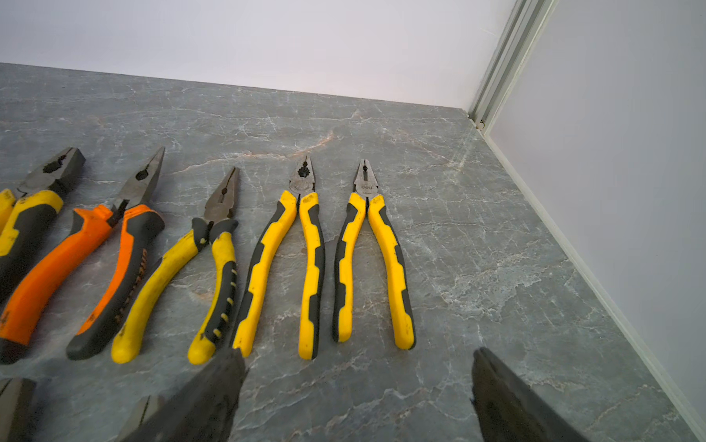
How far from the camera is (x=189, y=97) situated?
351 millimetres

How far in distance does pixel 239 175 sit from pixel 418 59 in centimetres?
31.5

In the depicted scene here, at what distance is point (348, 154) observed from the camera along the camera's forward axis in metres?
0.31

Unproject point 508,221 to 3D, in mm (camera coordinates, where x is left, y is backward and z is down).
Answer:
(-163, -276, 1)

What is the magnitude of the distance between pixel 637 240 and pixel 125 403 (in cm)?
39.0

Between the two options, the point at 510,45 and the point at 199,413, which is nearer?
the point at 199,413

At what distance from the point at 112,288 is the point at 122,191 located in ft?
0.28

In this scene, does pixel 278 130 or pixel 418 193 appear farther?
pixel 278 130

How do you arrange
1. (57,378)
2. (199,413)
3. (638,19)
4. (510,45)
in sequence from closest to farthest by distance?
(199,413) < (57,378) < (638,19) < (510,45)

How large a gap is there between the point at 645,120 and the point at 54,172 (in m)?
0.51

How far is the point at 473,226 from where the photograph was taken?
26.2cm

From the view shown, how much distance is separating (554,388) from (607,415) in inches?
1.28

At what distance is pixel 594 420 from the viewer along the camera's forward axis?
16.6cm

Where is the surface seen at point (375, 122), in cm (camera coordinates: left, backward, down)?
(-3.3, -37.6, -13.2)

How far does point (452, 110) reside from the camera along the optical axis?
0.44 m

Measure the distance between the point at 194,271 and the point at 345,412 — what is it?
137 mm

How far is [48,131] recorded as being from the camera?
0.877 ft

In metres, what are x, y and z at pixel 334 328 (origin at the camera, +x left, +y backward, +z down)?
(0.012, -0.167, 0.063)

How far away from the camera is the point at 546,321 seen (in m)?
0.21

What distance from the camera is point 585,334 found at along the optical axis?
0.20 metres

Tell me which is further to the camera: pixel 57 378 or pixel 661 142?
pixel 661 142

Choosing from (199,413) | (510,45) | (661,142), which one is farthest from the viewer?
(510,45)

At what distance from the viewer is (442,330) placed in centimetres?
18.8
